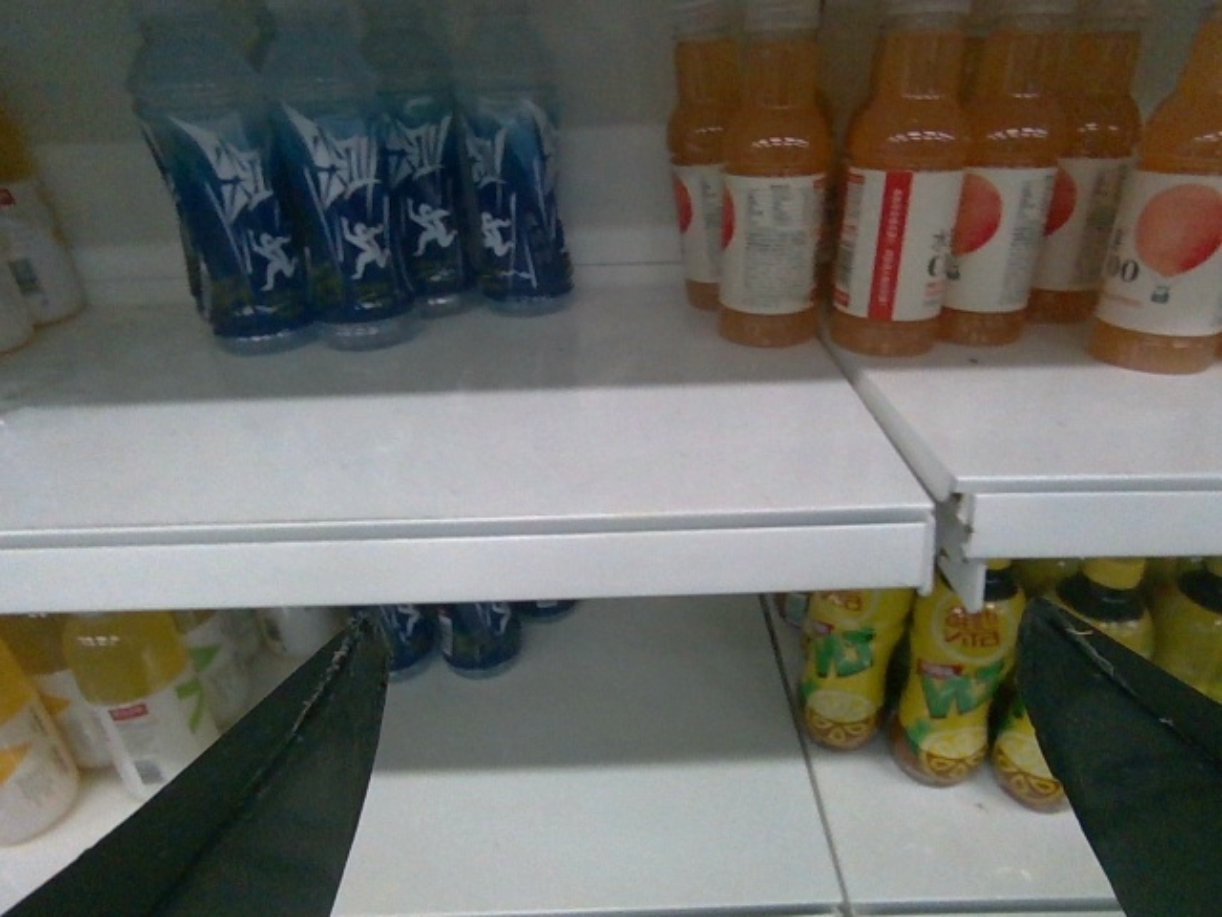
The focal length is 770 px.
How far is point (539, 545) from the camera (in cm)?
33.5
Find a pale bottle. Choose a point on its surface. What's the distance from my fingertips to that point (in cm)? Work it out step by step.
Where the fingertips would meet: at (693, 651), depth ≈ 10.0 cm
Pale bottle: at (909, 142), depth ≈ 40.8 cm
Forward = object depth - fingertip depth = 40.8 - 10.0 = 30.8 cm
Right of the fingertips ≈ 14.3 cm
Down from the fingertips ≈ -20.3 cm
Total distance = sqrt(forward^2 + right^2 + down^2) = sqrt(30.8^2 + 14.3^2 + (-20.3)^2) = 39.6 cm
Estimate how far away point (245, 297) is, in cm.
49.2
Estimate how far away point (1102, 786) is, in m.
0.086
